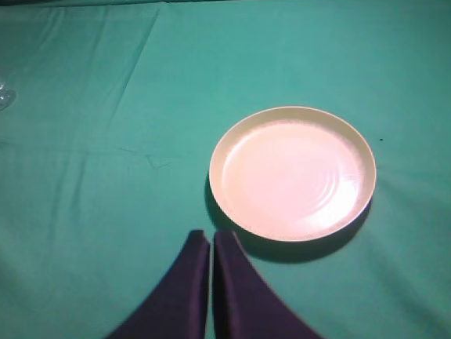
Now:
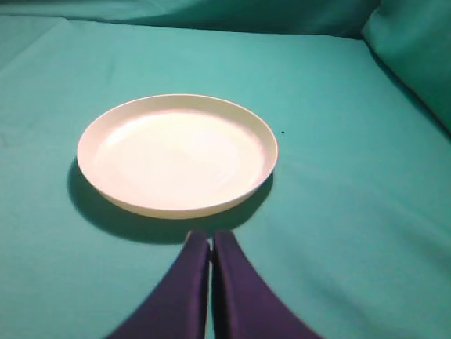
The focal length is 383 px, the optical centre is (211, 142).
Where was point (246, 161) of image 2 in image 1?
[345, 177]
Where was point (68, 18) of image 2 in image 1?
[167, 1]
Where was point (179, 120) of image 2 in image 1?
[284, 131]
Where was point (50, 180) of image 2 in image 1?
[193, 200]
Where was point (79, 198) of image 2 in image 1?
[217, 217]
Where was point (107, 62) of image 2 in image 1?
[212, 60]
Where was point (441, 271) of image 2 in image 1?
out of view
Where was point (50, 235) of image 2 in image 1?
hidden
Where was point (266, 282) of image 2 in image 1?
[365, 294]
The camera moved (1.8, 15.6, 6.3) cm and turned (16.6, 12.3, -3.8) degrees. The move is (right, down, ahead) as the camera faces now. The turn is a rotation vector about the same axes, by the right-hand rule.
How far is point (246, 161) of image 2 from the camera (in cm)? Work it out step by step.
Same point in image 1: (345, 177)
Lens distortion: small
Without the rotation = (345, 177) rotated by (-16.6, -12.3, 3.8) degrees = (257, 297)
Shift in y = 297 - 161 = 136 px
Pixels from centre = 297 - 142 = 155 px
Depth = (focal length * move down - pixels from centre * move ahead) / shift = (383 * 15.6 - 155 * 6.3) / 136 = (5974.8 - 976.5) / 136 = 4998.3 / 136 = 36.8 cm
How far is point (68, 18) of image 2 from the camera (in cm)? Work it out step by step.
Same point in image 1: (167, 1)
Lens distortion: small
Without the rotation = (167, 1) rotated by (-16.6, -12.3, 3.8) degrees = (91, 109)
Shift in y = 109 - 18 = 91 px
Pixels from centre = 109 - 142 = -33 px
Depth = (focal length * move down - pixels from centre * move ahead) / shift = (383 * 15.6 - (-33) * 6.3) / 91 = (5974.8 - (-207.9)) / 91 = 6182.7 / 91 = 67.9 cm
